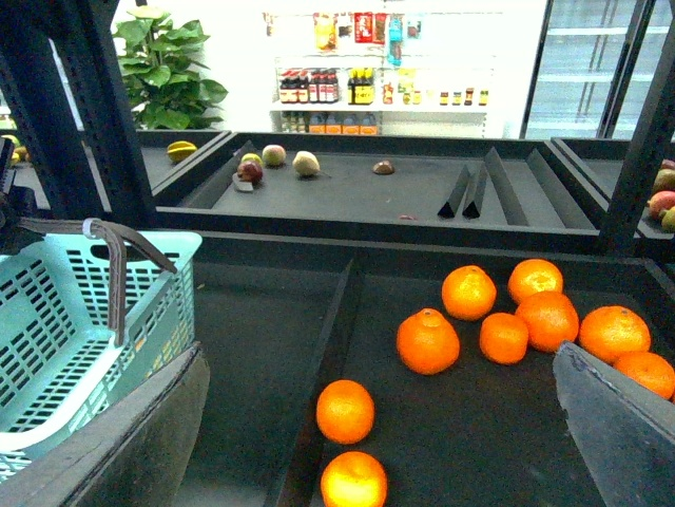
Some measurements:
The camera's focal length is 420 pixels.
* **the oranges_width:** 9.5 centimeters
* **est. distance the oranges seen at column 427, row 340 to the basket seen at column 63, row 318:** 61.8 centimeters
